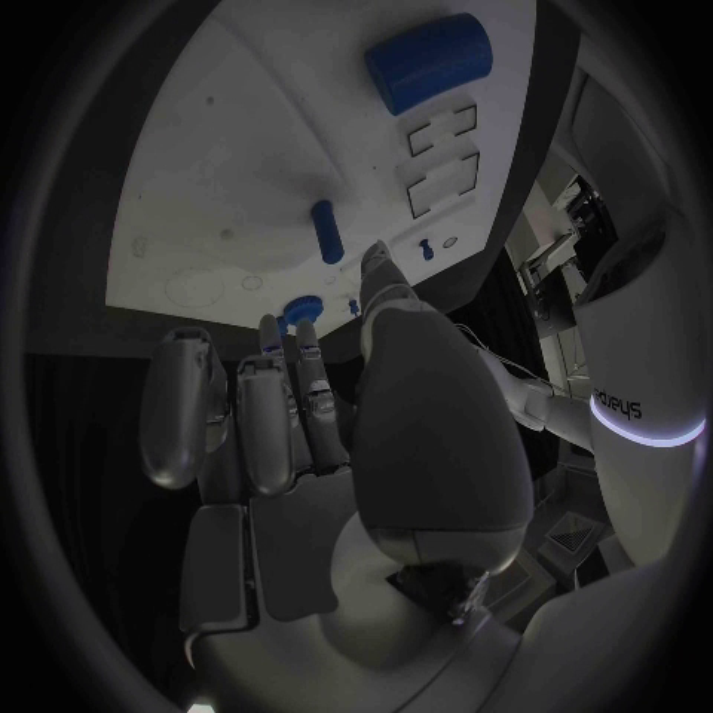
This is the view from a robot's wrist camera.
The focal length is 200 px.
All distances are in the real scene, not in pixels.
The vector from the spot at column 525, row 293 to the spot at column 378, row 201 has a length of 65 inches.
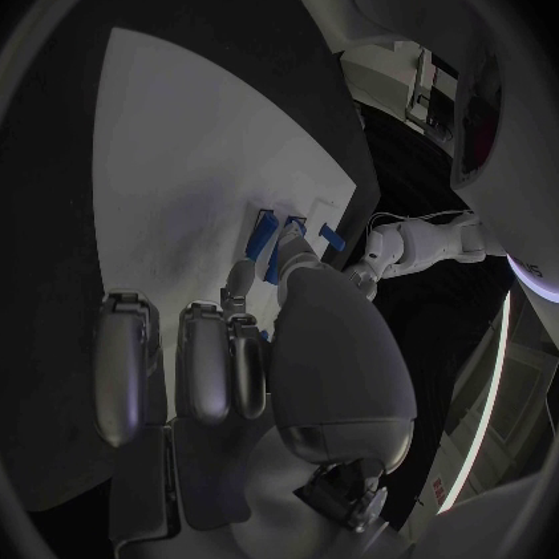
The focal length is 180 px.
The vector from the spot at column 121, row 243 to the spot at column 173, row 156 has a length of 2 inches.
